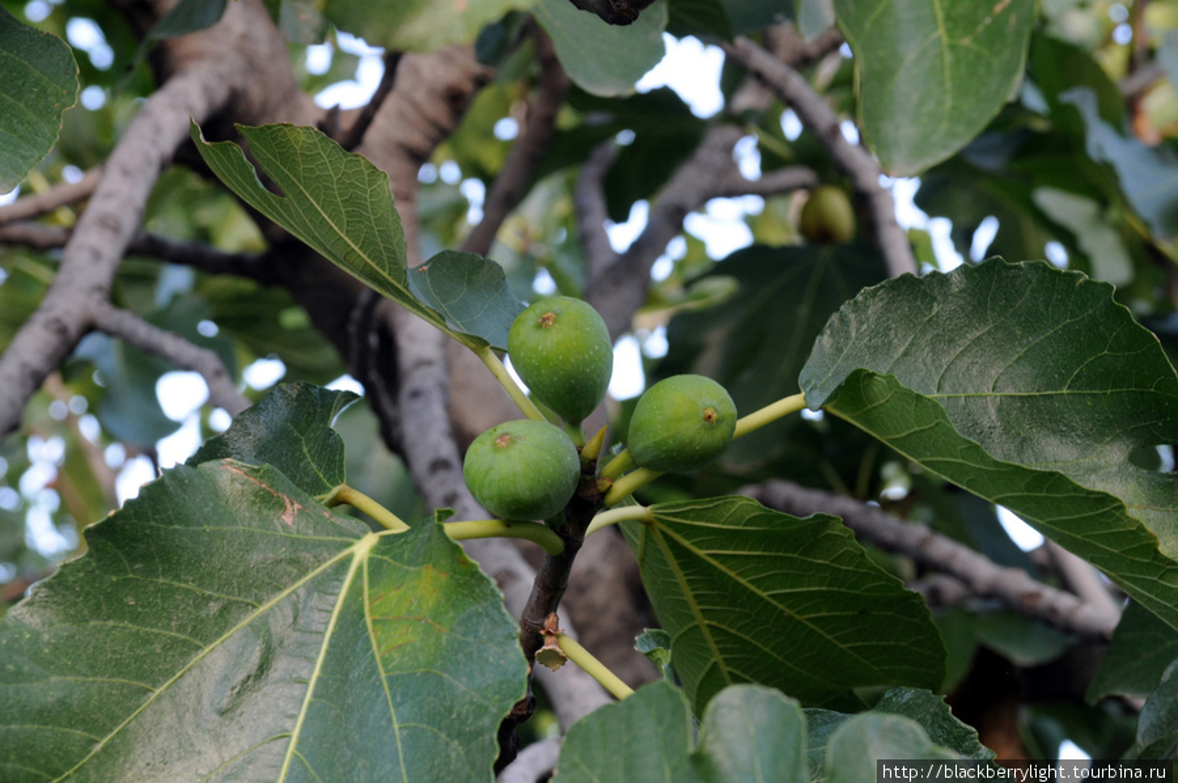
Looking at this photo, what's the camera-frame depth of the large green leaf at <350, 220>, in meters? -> It's 0.456 meters away.
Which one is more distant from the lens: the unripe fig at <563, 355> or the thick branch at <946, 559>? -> The thick branch lies farther out.
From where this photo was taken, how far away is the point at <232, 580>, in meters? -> Estimated at 0.424 meters.
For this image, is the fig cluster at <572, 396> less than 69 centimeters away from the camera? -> yes
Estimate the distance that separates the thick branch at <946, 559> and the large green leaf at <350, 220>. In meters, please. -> approx 0.515 meters
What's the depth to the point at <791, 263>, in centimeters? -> The camera is 107.9 centimeters from the point at <791, 263>.
